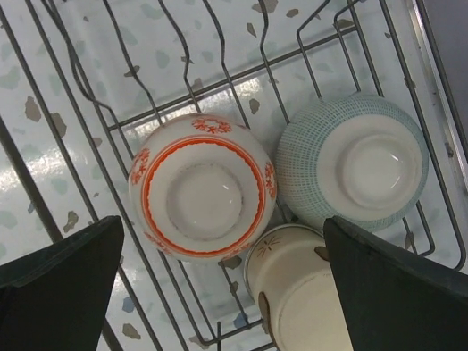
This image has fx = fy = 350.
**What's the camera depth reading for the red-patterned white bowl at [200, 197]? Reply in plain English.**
The red-patterned white bowl at [200, 197] is at a depth of 0.213 m.

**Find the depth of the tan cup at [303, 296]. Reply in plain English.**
From the viewpoint of this photo, the tan cup at [303, 296] is 0.199 m away.

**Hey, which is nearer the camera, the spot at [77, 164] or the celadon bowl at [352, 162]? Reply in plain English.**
Comparing the spot at [77, 164] and the celadon bowl at [352, 162], the smaller distance from the camera belongs to the celadon bowl at [352, 162].

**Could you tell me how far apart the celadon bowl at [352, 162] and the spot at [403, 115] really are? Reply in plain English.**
From the celadon bowl at [352, 162] to the spot at [403, 115] it is 0.057 m.

